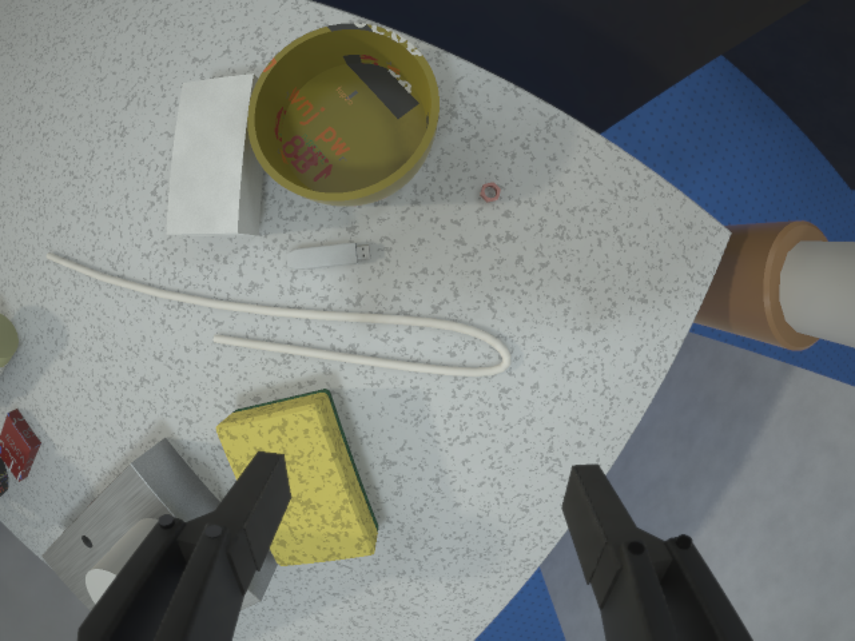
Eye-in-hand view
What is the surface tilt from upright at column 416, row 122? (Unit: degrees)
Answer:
90 deg
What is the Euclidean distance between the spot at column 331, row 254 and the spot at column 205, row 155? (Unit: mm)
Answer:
87 millimetres
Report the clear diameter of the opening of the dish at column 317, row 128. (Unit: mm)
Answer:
84 millimetres
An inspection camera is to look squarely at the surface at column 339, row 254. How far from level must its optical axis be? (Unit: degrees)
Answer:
90 deg
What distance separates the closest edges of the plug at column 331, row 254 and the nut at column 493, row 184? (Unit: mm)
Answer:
65 millimetres
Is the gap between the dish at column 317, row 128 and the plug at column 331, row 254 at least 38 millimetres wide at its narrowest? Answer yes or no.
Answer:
No
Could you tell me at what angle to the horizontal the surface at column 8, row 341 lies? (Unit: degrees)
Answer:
90 deg
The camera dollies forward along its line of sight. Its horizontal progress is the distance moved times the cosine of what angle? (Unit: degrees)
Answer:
82 deg
